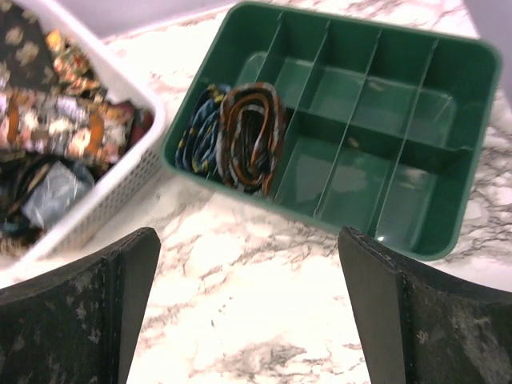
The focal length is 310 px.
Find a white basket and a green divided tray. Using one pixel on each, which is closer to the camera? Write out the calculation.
White basket: pixel (139, 164), depth ≈ 35.9 cm
Green divided tray: pixel (388, 103), depth ≈ 40.2 cm
Comparison: 35.9 < 40.2
Closer: white basket
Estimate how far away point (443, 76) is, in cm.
36.6
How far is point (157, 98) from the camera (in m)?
0.341
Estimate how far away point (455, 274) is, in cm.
33.9
